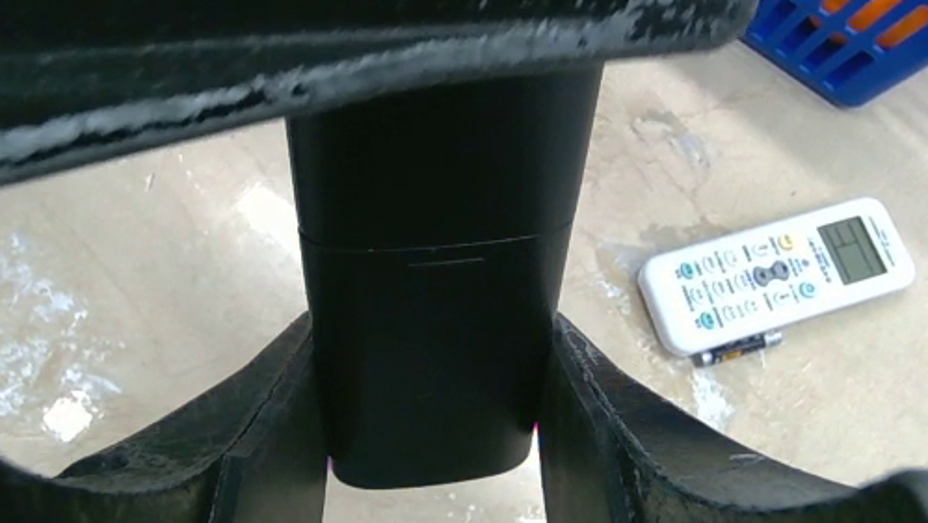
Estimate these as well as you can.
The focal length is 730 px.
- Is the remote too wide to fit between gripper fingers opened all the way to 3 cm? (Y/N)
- Y.
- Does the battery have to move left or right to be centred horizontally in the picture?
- Left.
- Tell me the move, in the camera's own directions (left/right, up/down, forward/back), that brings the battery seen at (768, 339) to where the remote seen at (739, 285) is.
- Left 1.7 cm / up 2.6 cm / back 0.7 cm.
